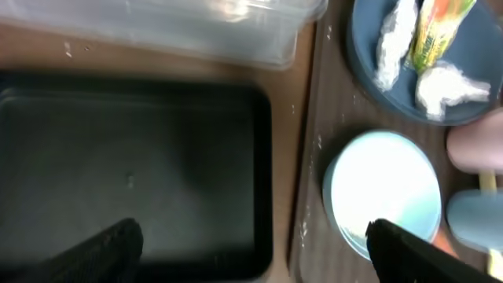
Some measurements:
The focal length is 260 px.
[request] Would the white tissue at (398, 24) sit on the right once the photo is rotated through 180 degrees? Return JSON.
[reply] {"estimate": "no"}
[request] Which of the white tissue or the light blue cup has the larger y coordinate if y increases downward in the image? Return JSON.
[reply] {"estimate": "the light blue cup"}
